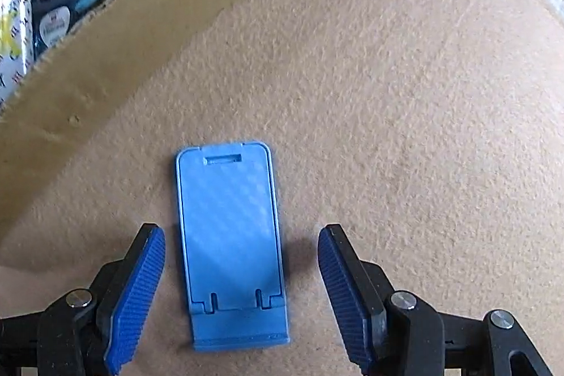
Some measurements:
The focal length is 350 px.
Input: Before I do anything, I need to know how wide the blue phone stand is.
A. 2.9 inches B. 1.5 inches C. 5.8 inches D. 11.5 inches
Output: B
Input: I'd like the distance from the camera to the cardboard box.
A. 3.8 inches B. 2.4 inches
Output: A
